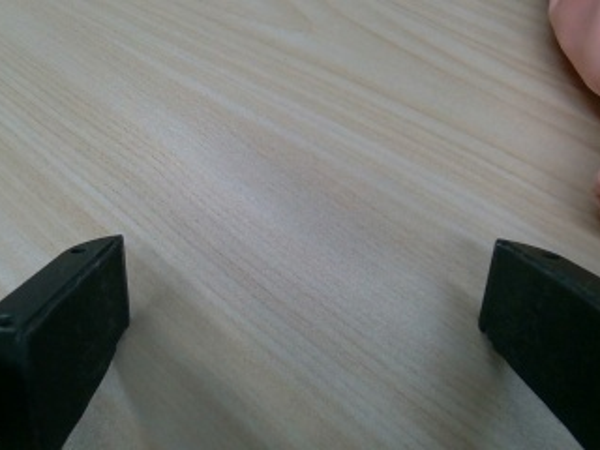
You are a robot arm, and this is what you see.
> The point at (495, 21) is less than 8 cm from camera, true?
Nope.
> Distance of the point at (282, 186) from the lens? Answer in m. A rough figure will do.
That's 0.12 m.
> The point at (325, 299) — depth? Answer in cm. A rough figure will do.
Its depth is about 10 cm.
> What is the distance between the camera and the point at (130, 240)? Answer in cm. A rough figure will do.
Somewhere near 11 cm.
